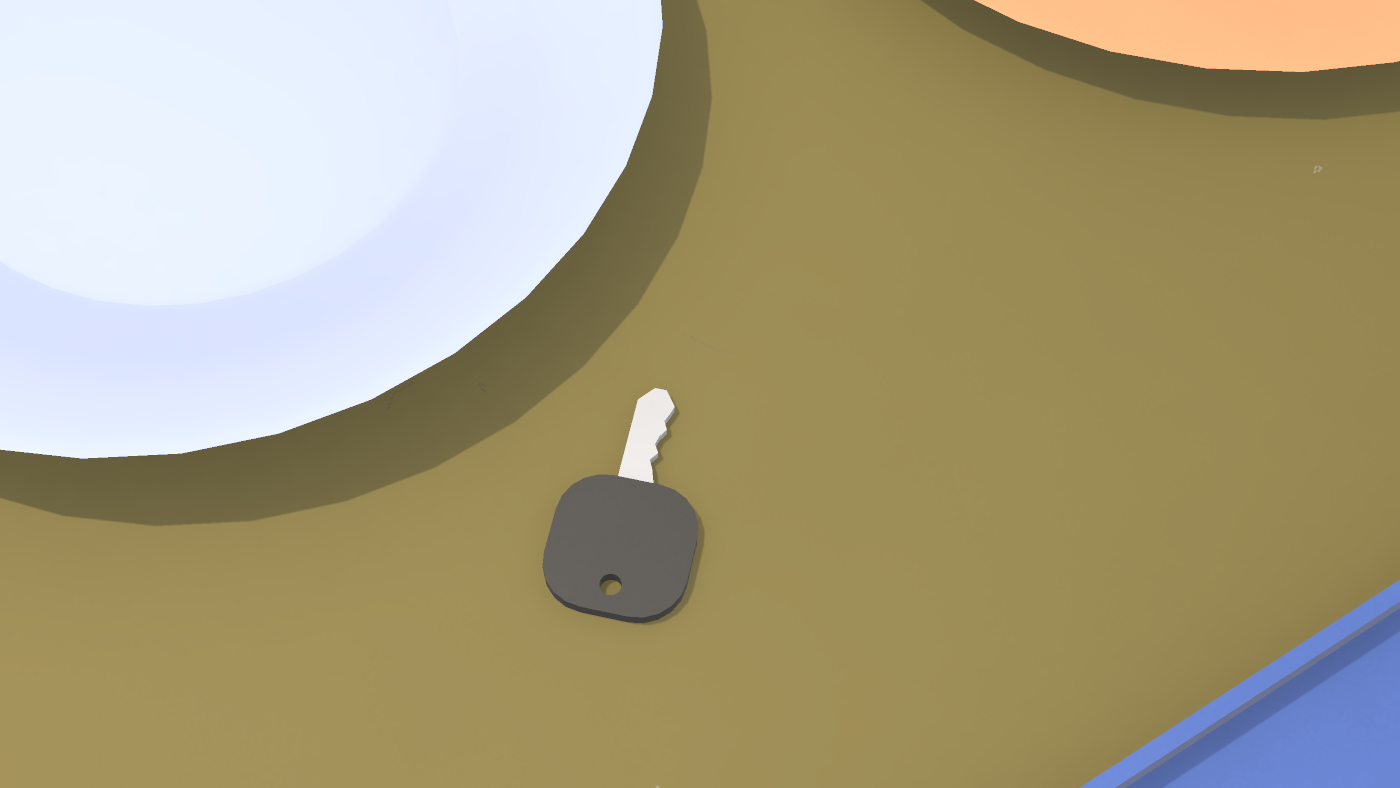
Straight-line distance, pixel (34, 411) to the key at (624, 532)?
A: 0.024m
B: 0.050m
C: 0.104m
Answer: C
i need the depth for pixel (571, 605)
A: 0.549m
B: 0.333m
C: 0.202m
D: 0.123m
Answer: B
ok so pixel (1335, 755) and pixel (357, 54), which one is further away from the camera in this shot
A: pixel (1335, 755)
B: pixel (357, 54)
Answer: B
I want to know how far pixel (34, 411) is from the camera.
A: 0.115m
B: 0.329m
C: 0.068m
D: 0.194m
Answer: B
